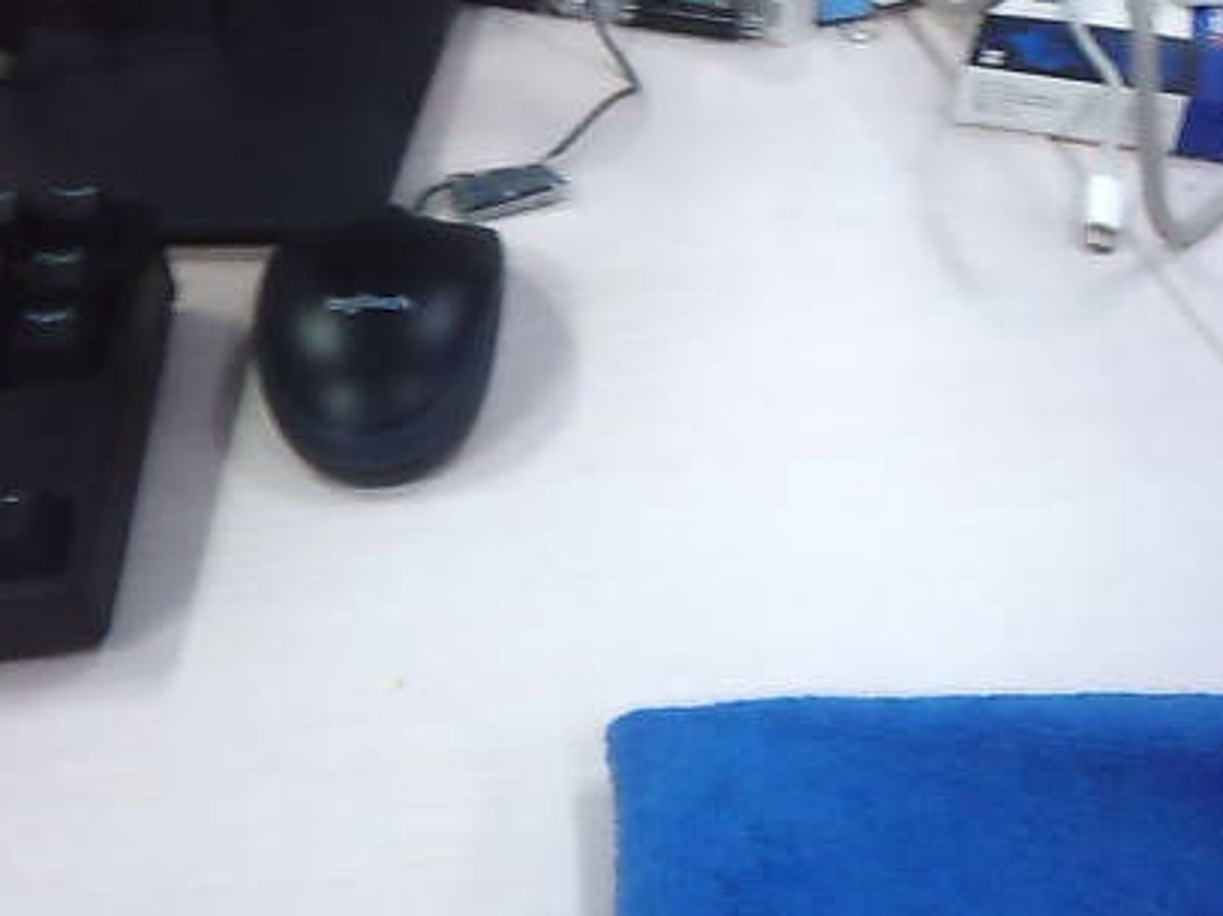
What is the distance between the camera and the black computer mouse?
32.8 cm
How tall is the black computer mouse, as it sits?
3.3 cm
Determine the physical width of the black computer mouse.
5.7 cm
